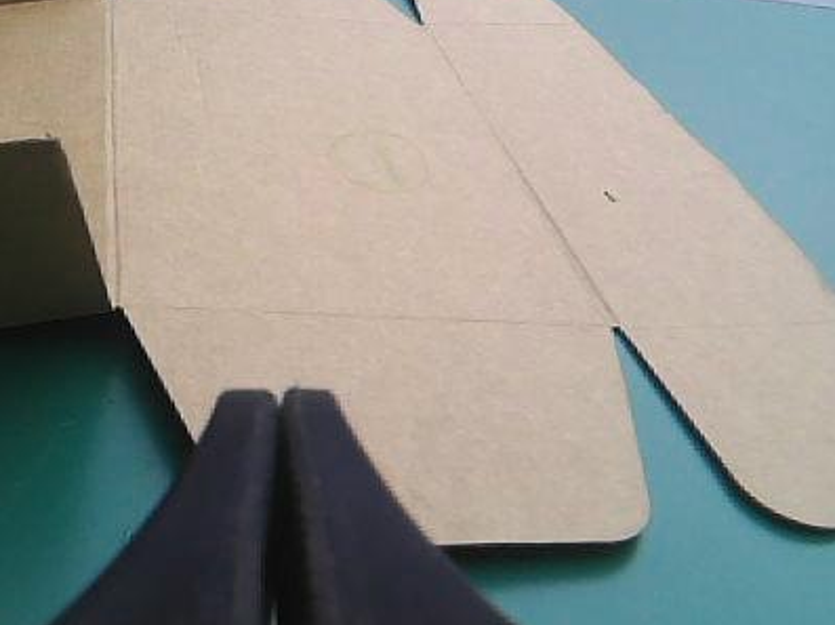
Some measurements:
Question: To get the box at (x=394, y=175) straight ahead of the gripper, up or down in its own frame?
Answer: It's down.

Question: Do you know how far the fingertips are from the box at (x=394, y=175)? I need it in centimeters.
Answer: 34.2 cm, roughly.

